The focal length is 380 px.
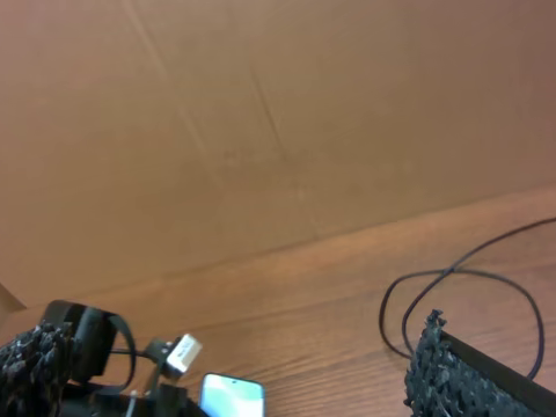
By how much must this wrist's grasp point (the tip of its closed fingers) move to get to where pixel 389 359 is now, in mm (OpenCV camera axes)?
(159, 170, 428)

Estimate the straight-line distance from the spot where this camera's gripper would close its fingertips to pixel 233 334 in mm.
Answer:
597

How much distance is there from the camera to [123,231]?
78.8 centimetres

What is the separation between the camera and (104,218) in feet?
2.53

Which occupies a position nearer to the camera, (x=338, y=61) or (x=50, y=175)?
(x=338, y=61)

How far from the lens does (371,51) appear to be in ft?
1.84

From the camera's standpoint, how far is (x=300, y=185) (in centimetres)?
70.0

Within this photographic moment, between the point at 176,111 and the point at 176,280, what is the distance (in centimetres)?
39.4

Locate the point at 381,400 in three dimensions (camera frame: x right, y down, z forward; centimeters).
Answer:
(13.0, 24.2, 48.6)

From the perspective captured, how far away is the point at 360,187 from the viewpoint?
69.5 centimetres

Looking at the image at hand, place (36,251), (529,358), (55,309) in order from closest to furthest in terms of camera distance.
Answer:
(55,309)
(529,358)
(36,251)

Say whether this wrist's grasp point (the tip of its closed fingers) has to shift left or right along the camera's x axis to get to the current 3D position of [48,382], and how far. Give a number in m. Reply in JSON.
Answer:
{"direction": "left", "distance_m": 0.042}

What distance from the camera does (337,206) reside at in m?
0.72

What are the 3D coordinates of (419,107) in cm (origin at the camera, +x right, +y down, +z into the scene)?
(22.0, -15.8, 60.6)

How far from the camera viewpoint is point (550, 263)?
1.803 ft

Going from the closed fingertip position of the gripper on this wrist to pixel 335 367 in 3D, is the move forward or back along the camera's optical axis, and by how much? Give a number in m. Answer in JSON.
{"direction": "forward", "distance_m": 0.448}

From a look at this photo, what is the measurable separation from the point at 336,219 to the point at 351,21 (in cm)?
34.9

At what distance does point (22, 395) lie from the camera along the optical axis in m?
0.07

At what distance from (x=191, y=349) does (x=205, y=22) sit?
0.45 meters

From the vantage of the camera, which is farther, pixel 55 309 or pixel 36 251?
pixel 36 251

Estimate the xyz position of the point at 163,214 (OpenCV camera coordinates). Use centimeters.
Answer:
(-23.5, 1.3, 75.7)

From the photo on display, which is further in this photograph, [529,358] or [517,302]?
[517,302]

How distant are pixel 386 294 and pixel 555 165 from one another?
1.155ft

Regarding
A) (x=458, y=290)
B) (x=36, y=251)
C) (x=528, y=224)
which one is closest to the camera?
(x=458, y=290)

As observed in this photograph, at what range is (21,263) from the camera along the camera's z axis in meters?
0.87

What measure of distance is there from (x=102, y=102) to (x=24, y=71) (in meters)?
0.14

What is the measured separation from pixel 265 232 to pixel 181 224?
176 millimetres
